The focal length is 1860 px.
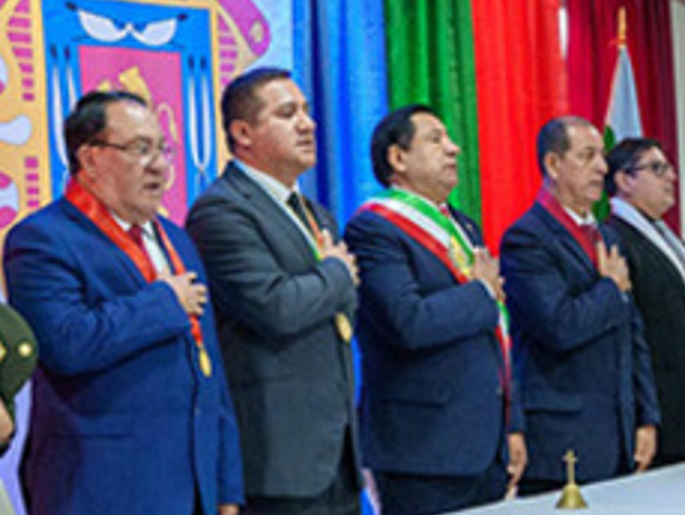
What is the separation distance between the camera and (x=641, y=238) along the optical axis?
4.98 metres

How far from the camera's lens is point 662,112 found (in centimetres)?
796

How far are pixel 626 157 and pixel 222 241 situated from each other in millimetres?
1880

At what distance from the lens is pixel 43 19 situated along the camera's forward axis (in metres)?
4.68

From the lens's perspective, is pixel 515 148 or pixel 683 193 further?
pixel 683 193

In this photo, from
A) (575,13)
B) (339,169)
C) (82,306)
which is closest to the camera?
(82,306)

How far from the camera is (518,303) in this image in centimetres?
446

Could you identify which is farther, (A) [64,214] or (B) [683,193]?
(B) [683,193]

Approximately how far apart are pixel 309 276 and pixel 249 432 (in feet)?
1.08

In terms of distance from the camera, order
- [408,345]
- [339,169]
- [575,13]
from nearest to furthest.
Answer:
1. [408,345]
2. [339,169]
3. [575,13]

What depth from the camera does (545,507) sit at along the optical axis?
352 centimetres

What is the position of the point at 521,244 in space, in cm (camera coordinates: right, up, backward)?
(43, 3, -449)

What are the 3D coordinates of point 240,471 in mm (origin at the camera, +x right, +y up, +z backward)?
(-185, -387, -3375)

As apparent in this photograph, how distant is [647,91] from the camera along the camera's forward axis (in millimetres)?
7928

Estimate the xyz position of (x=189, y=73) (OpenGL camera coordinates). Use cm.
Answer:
(-42, 51, -513)

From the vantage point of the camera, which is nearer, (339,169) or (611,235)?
(611,235)

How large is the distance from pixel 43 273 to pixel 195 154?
1.96 meters

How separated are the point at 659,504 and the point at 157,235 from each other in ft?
3.47

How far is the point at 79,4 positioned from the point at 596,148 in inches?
54.3

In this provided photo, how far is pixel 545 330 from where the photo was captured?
4.40 metres

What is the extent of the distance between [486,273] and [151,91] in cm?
142

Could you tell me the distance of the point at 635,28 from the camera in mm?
7875

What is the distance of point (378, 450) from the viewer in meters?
4.04
